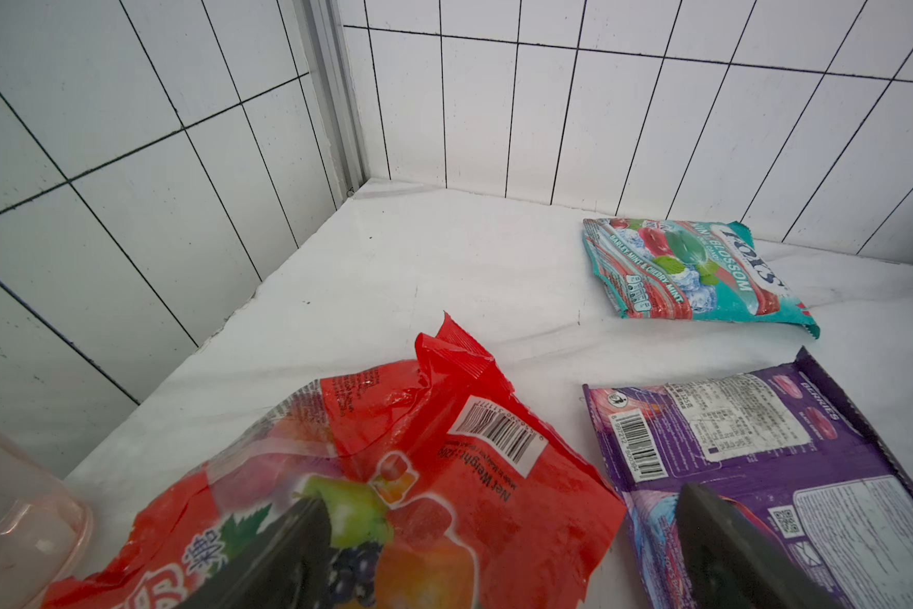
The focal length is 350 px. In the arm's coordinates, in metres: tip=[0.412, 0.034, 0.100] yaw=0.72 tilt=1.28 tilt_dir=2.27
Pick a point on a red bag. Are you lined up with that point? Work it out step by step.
Red bag: at (477, 518)
Where the gripper would land, going straight down: (477, 547)
Gap right in the image ≈ 0.000 m
Gap up in the image ≈ 0.009 m
Image right, in the arm's axes = (cos(yaw), sin(yaw)) = (cos(0.72), sin(0.72)) = (0.752, 0.659)
Image up, in the arm's axes = (-sin(yaw), cos(yaw)) = (-0.659, 0.752)
Move = gap right × image right + gap up × image up = 0.000 × (0.752, 0.659) + 0.009 × (-0.659, 0.752) = (-0.006, 0.007) m
Target = tip + move = (0.412, 0.034) + (-0.006, 0.007) = (0.406, 0.041) m
Distance to move = √((-0.006)² + 0.007²) = 0.009 m
Lined up (within 0.02 m)? 0.009 < 0.02, so yes
